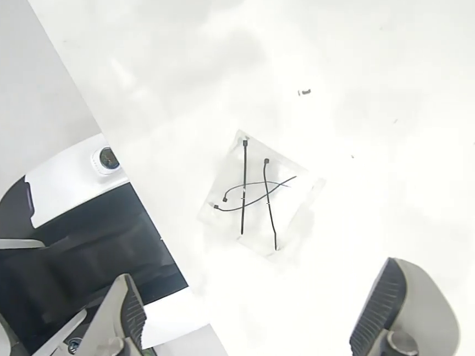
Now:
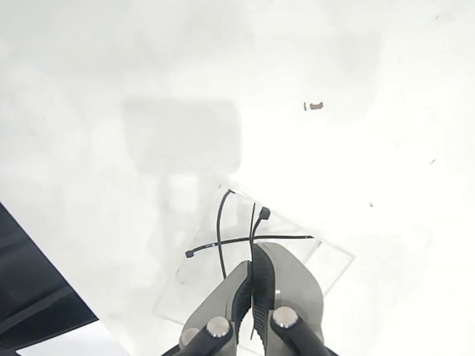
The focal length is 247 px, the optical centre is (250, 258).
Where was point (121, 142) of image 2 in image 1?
[188, 125]
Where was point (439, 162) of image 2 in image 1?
[400, 121]
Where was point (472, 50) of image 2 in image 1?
[410, 43]
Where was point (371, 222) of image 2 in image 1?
[353, 169]
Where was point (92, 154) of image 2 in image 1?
[172, 134]
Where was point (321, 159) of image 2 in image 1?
[312, 126]
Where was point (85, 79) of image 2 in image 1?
[172, 91]
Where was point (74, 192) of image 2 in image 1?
[160, 158]
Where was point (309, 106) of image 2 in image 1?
[301, 92]
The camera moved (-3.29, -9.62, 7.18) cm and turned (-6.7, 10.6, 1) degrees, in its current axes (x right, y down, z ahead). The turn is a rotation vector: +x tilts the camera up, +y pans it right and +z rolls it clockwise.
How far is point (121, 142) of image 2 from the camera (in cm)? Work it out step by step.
In image 1: (188, 125)
Lens distortion: small
Corrected for the turn = (188, 125) rotated by (6.7, -10.6, -1) degrees = (126, 75)
Parallax in y = 75 − 142 = -67 px
Pixels from centre = 75 − 258 = -183 px
Depth = (focal length × move down − pixels from centre × move ahead) ÷ parallax = (247 × (-9.62) − (-183) × 7.18) ÷ (-67) = (-2376.14 − (-1313.94)) ÷ (-67) = -1062.2 ÷ (-67) = 15.9 cm
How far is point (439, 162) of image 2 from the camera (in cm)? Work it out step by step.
In image 1: (400, 121)
Lens distortion: small
Corrected for the turn = (400, 121) rotated by (6.7, -10.6, -1) degrees = (349, 93)
Parallax in x = 349 − 439 = -90 px
Pixels from centre = 349 − 250 = 99 px
Depth = (focal length × move right − pixels from centre × move ahead) ÷ parallax = (247 × (-3.29) − 99 × 7.18) ÷ (-90) = (-812.63 − 710.82) ÷ (-90) = -1523.45 ÷ (-90) = 16.9 cm
